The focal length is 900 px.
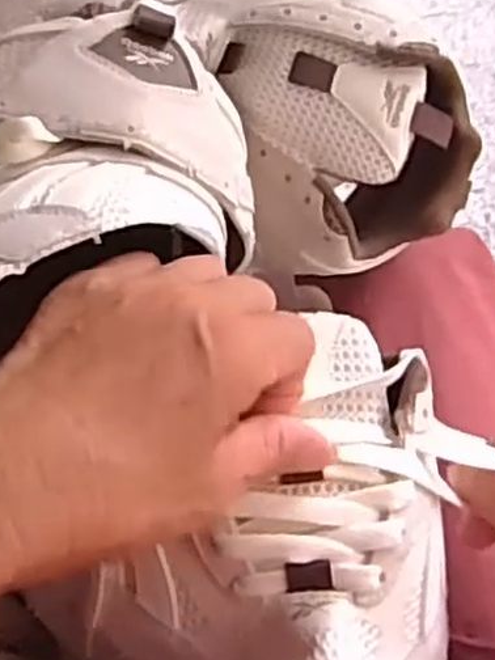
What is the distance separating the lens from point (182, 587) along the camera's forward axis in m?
0.329

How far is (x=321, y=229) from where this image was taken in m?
0.407

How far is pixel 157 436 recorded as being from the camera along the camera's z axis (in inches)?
9.77

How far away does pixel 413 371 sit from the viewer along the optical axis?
1.157 ft

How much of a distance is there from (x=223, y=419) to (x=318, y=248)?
169 mm

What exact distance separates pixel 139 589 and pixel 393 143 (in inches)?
8.31

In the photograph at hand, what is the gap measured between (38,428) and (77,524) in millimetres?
26

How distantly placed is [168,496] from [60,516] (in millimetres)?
32

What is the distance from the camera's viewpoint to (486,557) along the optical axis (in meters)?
0.411

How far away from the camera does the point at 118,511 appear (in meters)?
0.243

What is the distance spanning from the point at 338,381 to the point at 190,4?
199mm

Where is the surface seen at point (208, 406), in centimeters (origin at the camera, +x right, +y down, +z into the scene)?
(-1.1, 2.0, 25.8)

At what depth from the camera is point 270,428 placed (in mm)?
297

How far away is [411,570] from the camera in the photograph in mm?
334

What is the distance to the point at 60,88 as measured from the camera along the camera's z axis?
1.066 ft

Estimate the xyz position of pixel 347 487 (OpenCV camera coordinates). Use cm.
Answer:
(3.5, 5.4, 32.8)

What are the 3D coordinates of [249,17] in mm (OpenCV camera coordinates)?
(1, -146, 401)

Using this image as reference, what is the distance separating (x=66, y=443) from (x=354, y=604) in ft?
0.425
